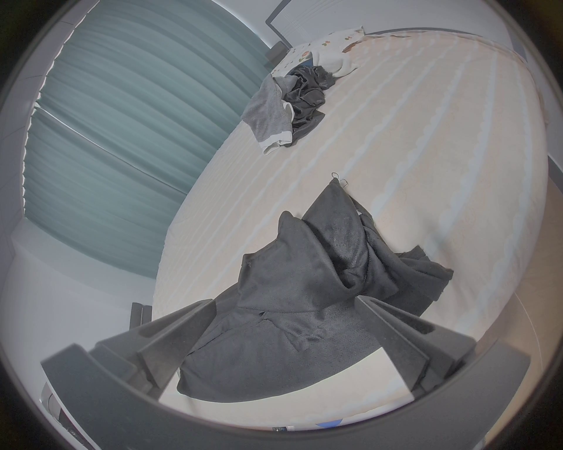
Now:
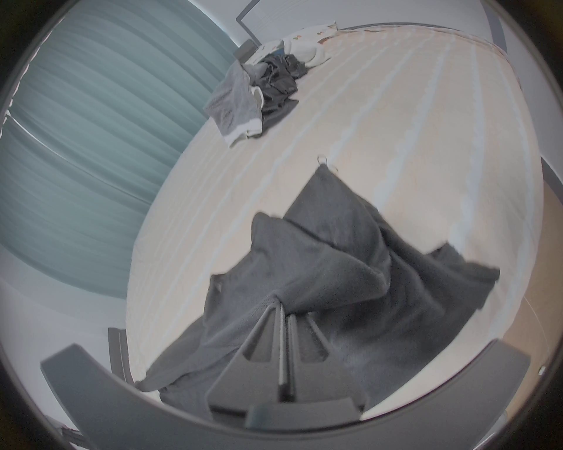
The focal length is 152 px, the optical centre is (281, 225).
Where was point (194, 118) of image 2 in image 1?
[229, 117]
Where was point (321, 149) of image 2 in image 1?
[338, 164]
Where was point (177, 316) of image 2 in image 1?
[208, 290]
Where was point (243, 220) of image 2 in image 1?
[273, 215]
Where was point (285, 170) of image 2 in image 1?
[308, 178]
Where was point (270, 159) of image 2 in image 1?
[297, 168]
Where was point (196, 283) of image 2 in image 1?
[229, 263]
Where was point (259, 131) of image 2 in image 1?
[290, 141]
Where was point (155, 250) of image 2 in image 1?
[191, 235]
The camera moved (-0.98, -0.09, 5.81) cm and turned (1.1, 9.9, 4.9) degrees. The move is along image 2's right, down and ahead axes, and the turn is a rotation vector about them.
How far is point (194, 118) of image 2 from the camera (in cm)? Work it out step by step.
Match in image 1: (229, 117)
Lens distortion: too large to triangulate
Depth by eye ≈ 108.2 cm
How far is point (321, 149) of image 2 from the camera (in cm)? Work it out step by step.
Match in image 1: (338, 164)
Lens distortion: too large to triangulate
Depth by eye ≈ 18.5 cm
